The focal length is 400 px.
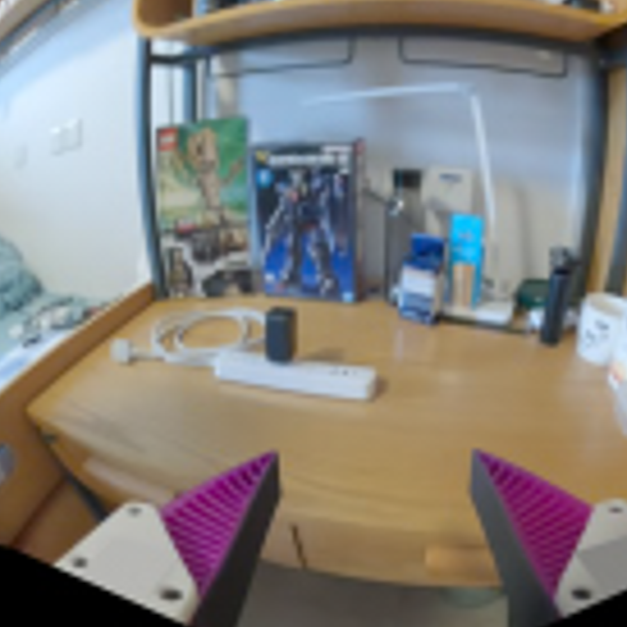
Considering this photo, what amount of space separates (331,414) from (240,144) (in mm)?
529

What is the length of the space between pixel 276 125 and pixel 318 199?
27.9cm

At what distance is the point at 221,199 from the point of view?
0.756 meters

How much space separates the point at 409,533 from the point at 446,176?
63.8 centimetres

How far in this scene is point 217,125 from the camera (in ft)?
2.298

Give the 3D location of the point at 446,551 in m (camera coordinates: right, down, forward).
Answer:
(0.120, 0.234, 0.324)

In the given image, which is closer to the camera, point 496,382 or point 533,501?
point 533,501

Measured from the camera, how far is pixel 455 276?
66.5 centimetres

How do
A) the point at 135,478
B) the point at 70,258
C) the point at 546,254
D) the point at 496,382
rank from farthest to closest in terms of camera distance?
the point at 70,258 → the point at 546,254 → the point at 496,382 → the point at 135,478

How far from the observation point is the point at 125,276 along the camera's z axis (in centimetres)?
117.5

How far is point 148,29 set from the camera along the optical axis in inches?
21.01

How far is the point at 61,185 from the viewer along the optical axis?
3.655 ft

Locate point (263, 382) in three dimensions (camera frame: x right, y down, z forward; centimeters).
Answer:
(-7.1, 9.4, 54.5)

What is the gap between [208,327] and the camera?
71.4 cm

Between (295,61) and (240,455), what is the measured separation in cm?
76.7

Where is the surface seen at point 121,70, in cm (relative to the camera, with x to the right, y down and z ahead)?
(-57.5, -66.9, 87.7)

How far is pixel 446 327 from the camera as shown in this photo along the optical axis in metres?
0.667

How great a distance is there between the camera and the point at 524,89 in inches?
24.87

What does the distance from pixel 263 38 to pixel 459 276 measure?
1.914ft

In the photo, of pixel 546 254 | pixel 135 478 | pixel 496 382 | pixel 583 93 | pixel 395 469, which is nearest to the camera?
pixel 395 469

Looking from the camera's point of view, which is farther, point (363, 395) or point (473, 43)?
point (473, 43)

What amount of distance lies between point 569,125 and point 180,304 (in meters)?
0.893

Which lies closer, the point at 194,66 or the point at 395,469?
the point at 395,469
